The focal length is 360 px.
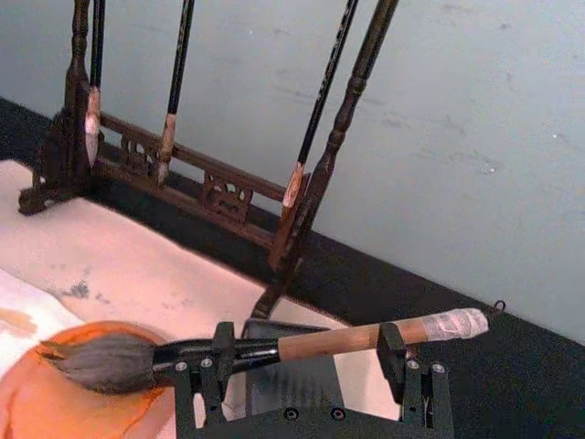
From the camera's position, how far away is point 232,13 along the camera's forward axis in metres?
0.43

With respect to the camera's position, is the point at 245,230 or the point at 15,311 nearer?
the point at 15,311

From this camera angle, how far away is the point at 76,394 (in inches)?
8.00

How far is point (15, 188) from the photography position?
38.2cm

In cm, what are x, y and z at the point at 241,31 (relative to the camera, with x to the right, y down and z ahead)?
(-5.9, -22.7, 43.1)

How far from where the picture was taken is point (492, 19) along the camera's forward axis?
348mm

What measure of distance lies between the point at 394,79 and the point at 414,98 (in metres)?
0.03

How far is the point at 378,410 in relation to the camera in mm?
267

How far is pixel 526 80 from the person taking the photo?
357 millimetres

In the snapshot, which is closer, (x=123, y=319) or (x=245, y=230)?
(x=123, y=319)

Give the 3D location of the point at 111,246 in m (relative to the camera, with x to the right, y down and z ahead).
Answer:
(-0.171, 0.025, 0.342)

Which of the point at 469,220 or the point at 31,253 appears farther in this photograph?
the point at 469,220

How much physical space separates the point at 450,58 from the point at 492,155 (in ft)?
0.37

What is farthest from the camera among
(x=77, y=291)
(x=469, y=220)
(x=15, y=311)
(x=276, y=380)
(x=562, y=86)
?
(x=469, y=220)

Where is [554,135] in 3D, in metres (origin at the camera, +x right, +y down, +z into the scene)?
(0.271, -0.086, 0.366)

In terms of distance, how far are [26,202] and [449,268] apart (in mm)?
474

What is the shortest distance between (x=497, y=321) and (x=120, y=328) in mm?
401

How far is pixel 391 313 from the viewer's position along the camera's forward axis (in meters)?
0.38

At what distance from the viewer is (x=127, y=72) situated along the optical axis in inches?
19.82

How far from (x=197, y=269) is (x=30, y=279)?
0.13 meters

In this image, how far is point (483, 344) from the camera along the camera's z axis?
0.38 meters

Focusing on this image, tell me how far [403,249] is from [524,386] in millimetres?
189

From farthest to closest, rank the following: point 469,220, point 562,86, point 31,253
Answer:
point 469,220 > point 562,86 > point 31,253
